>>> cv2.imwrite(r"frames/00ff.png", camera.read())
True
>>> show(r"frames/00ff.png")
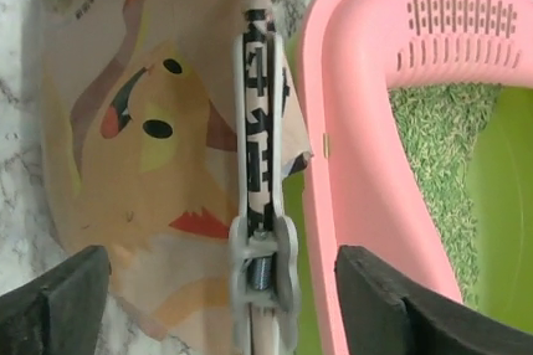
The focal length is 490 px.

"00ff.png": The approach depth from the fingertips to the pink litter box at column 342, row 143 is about 11.0 cm.
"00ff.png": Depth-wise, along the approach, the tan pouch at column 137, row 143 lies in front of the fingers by 5.7 cm.
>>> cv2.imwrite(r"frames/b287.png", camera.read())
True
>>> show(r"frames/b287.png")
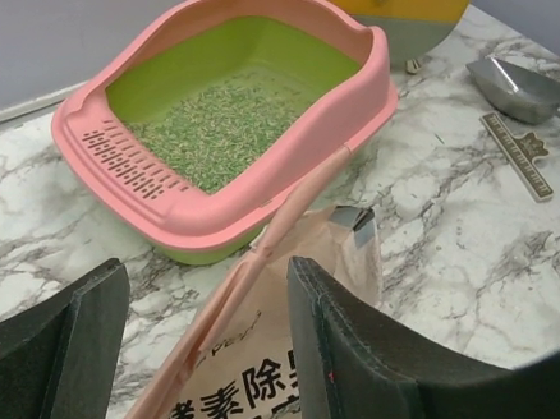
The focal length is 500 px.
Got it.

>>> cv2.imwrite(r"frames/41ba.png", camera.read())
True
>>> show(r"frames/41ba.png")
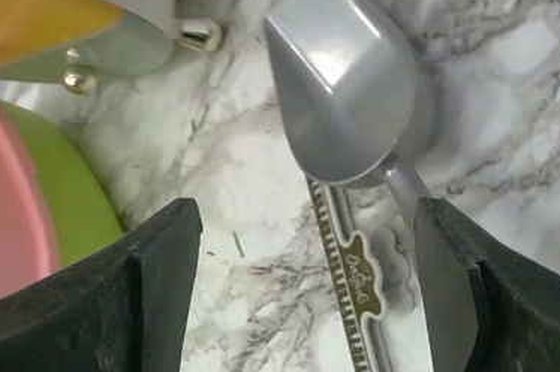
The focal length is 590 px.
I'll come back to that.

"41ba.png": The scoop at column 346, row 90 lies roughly 15.3 cm from the fingertips.
